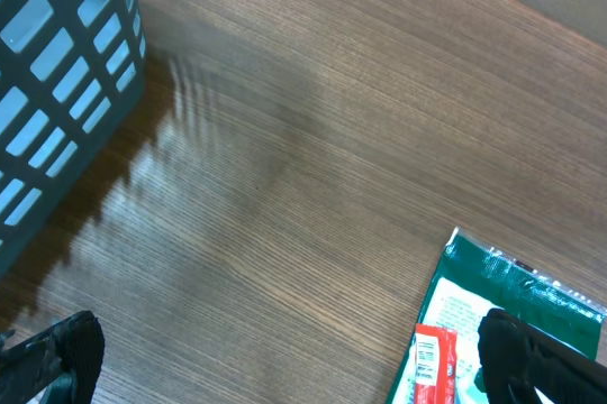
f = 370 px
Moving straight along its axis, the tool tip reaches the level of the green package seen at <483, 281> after 6 inches.
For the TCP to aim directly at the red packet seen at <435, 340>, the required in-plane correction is 4 inches to the right and 6 inches down.
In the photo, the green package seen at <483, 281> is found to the right of the gripper.
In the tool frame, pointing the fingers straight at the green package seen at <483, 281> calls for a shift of 6 inches to the right and 4 inches down.
